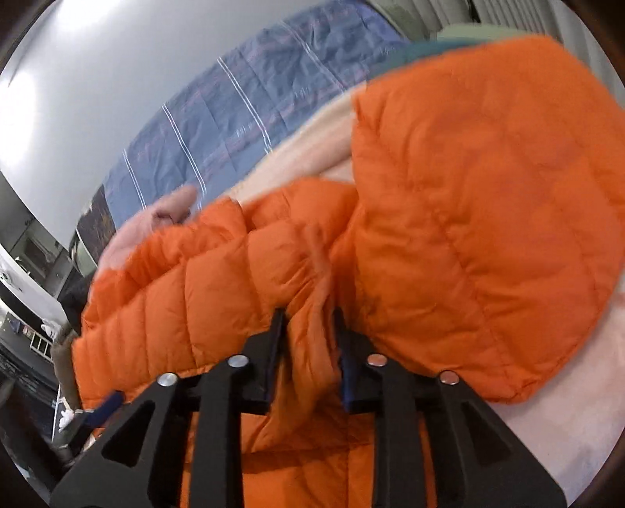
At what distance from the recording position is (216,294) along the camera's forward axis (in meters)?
0.115

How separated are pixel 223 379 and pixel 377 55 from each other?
997 millimetres

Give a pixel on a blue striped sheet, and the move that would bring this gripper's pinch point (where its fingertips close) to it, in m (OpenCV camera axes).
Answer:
[234, 129], offset (-0.275, -0.505, 0.641)

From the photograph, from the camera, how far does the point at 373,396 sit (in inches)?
2.37

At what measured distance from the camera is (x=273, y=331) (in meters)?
0.091

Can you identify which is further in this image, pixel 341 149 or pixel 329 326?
pixel 341 149

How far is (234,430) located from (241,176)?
794mm

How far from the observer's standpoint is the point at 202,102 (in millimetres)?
757

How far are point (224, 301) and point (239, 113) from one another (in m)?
0.881

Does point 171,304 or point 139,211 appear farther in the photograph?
point 139,211

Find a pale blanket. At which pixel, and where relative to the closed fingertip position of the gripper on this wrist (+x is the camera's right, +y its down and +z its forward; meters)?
(297,156), offset (-0.024, -0.232, 0.315)

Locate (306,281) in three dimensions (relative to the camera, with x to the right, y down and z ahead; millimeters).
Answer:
(-1, 11, 107)

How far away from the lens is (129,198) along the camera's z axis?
2.825 feet

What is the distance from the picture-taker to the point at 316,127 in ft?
1.531

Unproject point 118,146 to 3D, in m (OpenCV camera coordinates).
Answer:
(-0.969, -0.558, 0.838)

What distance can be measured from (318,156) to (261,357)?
1.311ft

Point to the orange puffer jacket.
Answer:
[469, 219]

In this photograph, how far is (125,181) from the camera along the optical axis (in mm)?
848

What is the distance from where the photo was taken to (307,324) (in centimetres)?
9.5

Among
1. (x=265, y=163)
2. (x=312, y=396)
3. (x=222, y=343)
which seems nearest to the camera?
(x=312, y=396)
